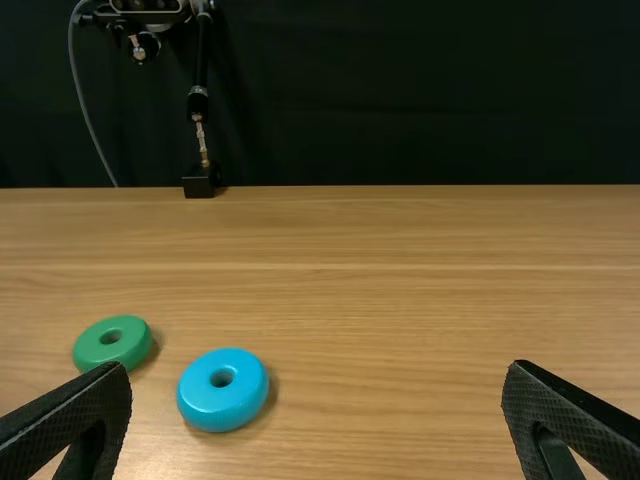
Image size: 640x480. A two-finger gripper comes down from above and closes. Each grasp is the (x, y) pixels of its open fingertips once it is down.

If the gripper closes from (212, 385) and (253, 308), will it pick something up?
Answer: No

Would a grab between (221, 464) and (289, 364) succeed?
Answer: No

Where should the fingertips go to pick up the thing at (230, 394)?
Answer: [[164, 415], [282, 377]]

